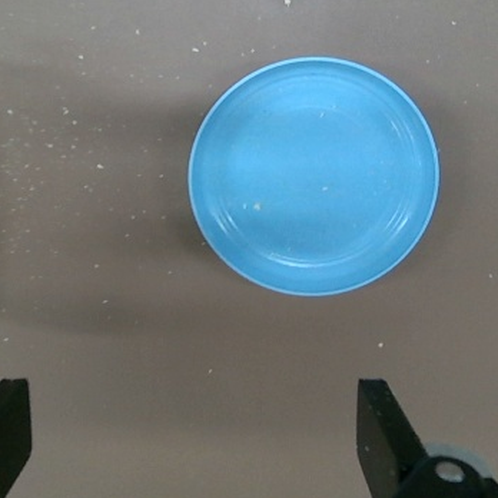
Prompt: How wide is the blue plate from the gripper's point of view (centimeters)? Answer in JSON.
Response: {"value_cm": 19.7}

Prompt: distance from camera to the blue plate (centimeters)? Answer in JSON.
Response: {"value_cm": 45.7}

